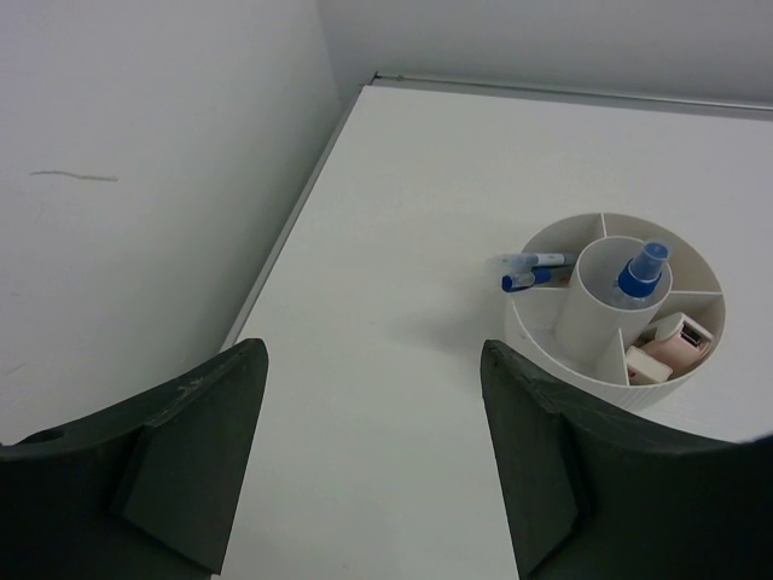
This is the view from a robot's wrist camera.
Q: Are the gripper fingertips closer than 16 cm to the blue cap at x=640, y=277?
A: No
